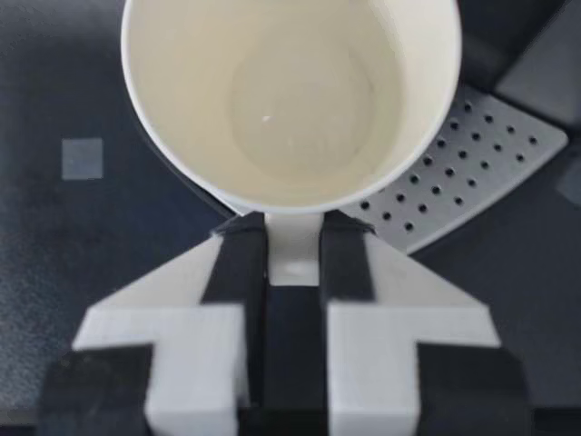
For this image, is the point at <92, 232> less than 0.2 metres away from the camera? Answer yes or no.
No.
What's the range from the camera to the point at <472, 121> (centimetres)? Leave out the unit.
22.4
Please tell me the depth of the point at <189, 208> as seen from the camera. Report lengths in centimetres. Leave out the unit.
26.1
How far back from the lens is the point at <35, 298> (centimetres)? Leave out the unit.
26.1
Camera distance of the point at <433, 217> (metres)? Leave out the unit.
0.221
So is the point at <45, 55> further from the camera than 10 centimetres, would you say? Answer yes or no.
Yes.
